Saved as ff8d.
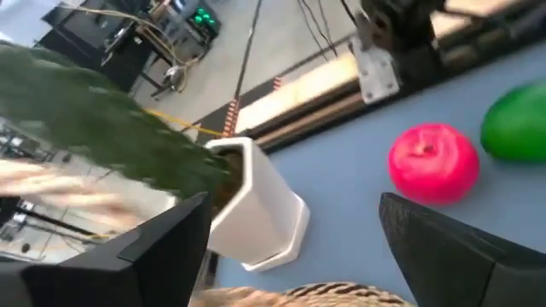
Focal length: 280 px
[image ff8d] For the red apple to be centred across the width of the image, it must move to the left.
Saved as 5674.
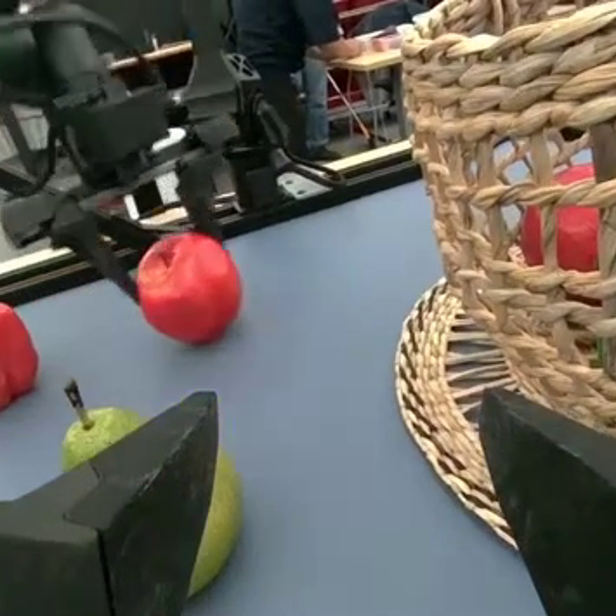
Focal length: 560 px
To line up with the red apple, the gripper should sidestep left.
